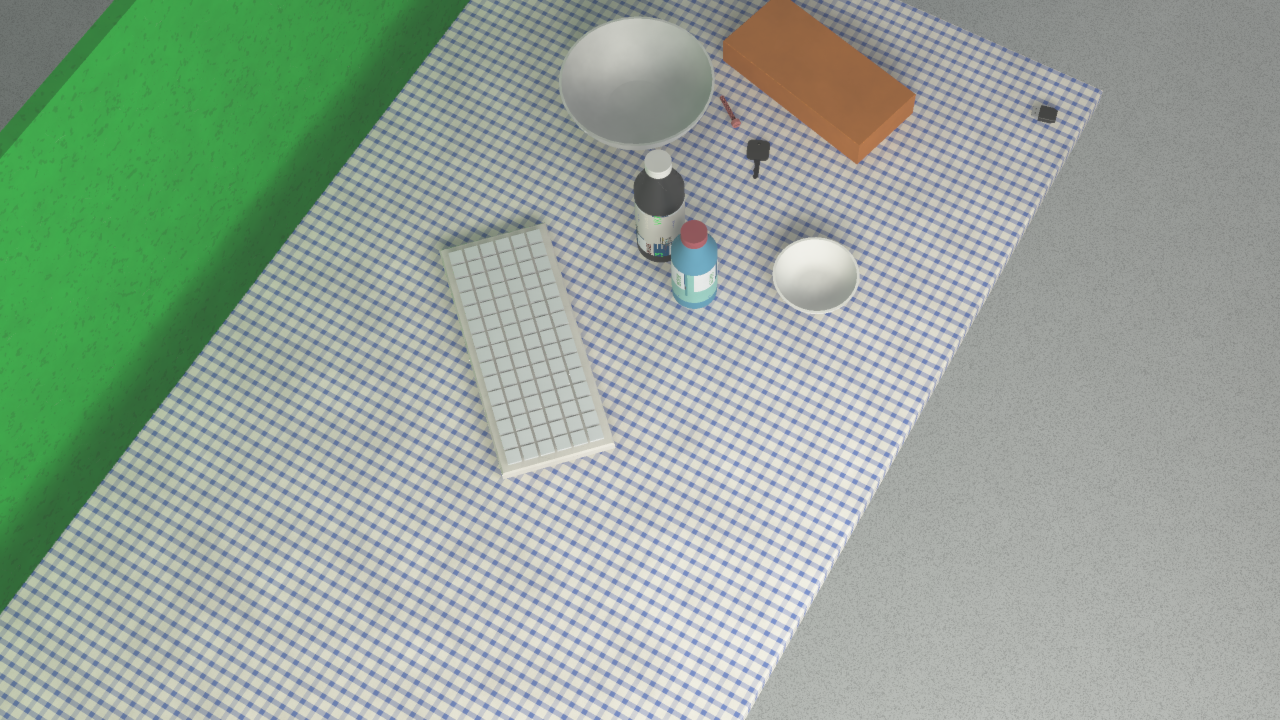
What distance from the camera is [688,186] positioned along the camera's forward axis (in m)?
2.26

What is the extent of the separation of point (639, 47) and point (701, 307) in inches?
14.19

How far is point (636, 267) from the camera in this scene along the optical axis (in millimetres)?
2211

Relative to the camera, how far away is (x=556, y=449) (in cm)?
209.5

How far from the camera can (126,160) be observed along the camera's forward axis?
2021 mm

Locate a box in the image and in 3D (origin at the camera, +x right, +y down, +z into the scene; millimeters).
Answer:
[818, 78], at (216, -341, 2272)

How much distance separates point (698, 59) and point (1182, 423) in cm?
101.1

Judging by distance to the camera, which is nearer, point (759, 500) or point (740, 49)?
point (759, 500)

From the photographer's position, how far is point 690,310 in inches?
85.98

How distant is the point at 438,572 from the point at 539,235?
0.43 metres

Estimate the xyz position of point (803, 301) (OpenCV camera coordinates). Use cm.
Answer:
(19.0, -6.8, 218.0)

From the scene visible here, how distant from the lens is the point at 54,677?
201.0 cm

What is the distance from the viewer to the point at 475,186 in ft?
7.44

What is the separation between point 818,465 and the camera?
2.09m

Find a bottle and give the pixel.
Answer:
(694, 266)

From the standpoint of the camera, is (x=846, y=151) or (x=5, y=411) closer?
(x=5, y=411)

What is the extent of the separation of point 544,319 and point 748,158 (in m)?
0.33

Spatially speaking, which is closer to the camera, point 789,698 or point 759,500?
point 759,500

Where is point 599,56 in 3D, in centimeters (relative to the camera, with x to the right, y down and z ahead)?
(-5.0, -37.4, 231.4)
